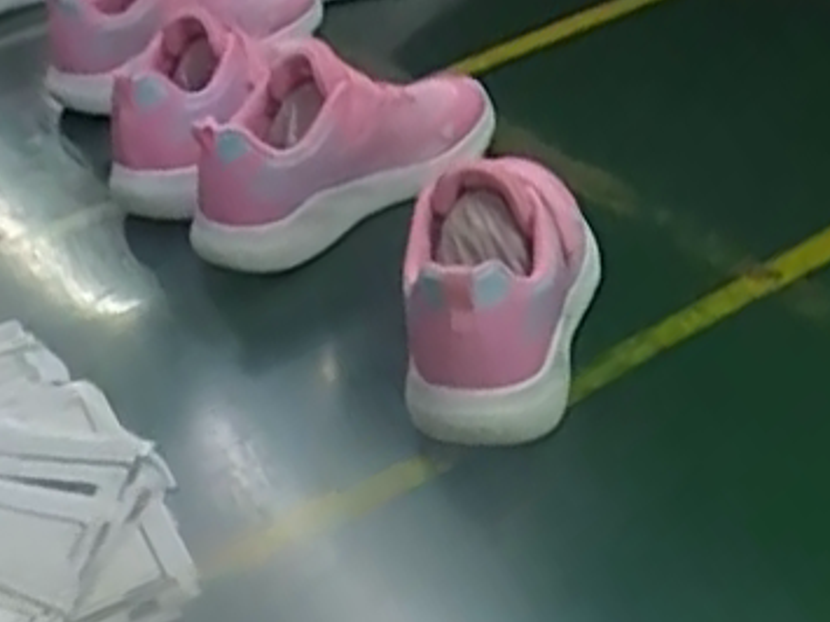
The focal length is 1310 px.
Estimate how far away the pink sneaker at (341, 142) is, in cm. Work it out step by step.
Edge pixels: (196, 253), (477, 81)
Actual size parallel to the image plane ≈ 20.6 cm
Apparent size = √((477 - 196)² + (253 - 81)²) = 329 px
Distance = focal length · actual size / apparent size = 1310 · 20.6 / 329 = 82.0 cm
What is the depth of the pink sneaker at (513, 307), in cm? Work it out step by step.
Edge pixels: (506, 156), (504, 446)
Actual size parallel to the image plane ≈ 14.8 cm
Apparent size = √((506 - 504)² + (446 - 156)²) = 290 px
Distance = focal length · actual size / apparent size = 1310 · 14.8 / 290 = 66.9 cm
